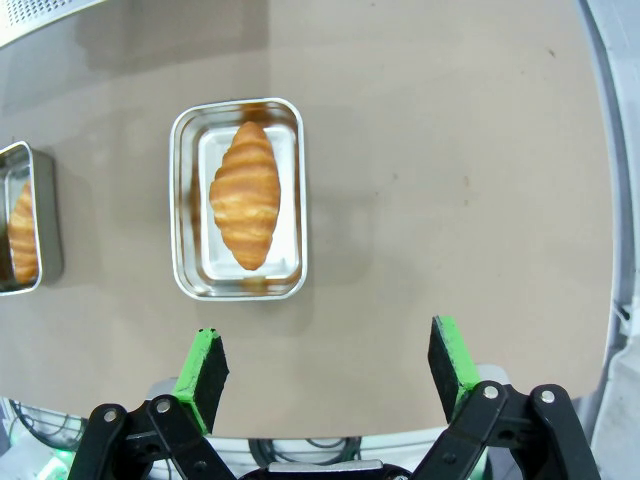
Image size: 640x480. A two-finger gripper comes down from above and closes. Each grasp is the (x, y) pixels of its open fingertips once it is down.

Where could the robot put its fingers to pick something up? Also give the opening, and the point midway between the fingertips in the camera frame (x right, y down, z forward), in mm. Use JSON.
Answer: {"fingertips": [[161, 220], [210, 215]], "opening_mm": 58, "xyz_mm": [-142, -30, 362]}

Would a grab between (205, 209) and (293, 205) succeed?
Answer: Yes

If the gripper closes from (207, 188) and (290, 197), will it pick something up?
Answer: Yes

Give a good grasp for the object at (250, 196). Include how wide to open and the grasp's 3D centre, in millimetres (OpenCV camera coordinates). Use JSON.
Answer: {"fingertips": [[206, 200], [291, 191]], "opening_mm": 87, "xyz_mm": [-72, -50, 351]}

